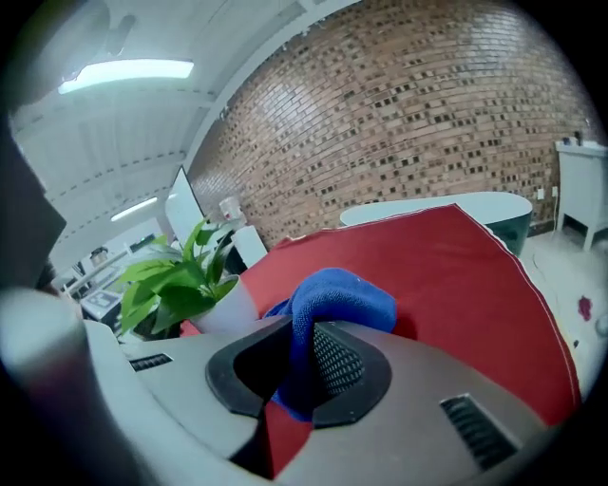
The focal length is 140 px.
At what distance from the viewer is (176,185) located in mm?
1561

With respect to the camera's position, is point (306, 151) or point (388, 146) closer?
point (388, 146)

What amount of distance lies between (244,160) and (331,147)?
138.7 centimetres

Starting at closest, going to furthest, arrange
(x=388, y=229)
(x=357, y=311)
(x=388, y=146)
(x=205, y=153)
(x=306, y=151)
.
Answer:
(x=357, y=311) → (x=388, y=229) → (x=388, y=146) → (x=306, y=151) → (x=205, y=153)

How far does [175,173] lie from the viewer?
11.252 ft

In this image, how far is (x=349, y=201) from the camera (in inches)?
61.22

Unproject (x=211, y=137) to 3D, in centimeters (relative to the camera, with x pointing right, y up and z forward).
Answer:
(-170.8, 198.6, 209.1)

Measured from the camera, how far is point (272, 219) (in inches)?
89.37

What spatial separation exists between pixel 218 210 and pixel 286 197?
194.0 cm

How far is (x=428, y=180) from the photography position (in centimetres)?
105.3

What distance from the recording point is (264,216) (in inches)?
91.56

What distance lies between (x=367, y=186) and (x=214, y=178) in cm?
284.4

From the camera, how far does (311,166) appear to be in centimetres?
157.6

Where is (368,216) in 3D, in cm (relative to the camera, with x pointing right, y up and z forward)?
(52.0, 20.1, 106.9)

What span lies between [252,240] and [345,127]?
6.734 feet

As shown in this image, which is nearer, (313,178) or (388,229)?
(388,229)

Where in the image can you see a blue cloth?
[337,298]

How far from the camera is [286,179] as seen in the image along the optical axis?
181.3 centimetres
